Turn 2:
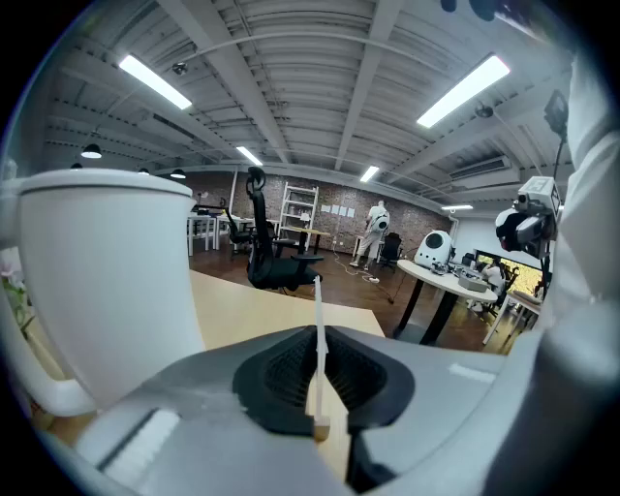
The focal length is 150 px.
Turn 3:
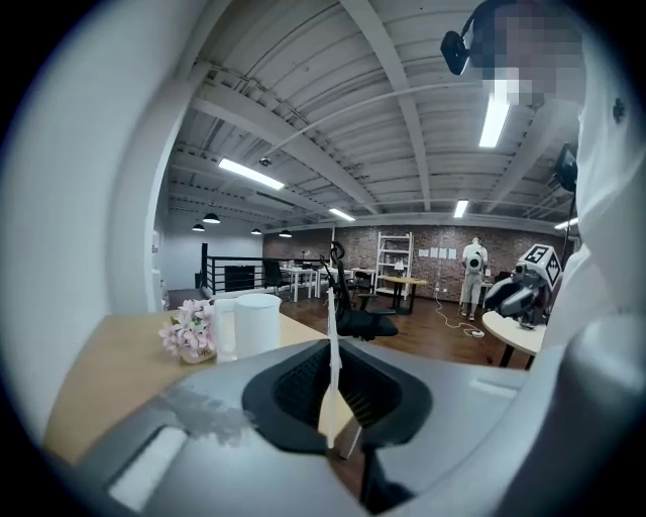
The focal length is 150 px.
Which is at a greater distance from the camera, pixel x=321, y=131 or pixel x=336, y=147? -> Pixel x=336, y=147.
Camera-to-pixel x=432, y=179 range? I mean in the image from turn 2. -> 9.5 feet.
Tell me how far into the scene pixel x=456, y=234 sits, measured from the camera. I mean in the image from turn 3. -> 10.7 feet.
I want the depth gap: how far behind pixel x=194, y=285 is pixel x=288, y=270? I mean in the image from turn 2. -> 2.5 feet.
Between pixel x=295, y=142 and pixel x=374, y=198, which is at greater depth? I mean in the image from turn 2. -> Pixel x=374, y=198.
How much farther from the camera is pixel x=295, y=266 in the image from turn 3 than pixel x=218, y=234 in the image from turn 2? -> 2.3 feet.
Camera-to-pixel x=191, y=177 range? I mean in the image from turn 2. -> 12.5 feet.
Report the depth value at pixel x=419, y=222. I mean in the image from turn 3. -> 12.4 feet.
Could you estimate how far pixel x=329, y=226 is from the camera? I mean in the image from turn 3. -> 17.3 feet.
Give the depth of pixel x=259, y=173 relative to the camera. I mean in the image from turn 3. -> 6.6 feet.
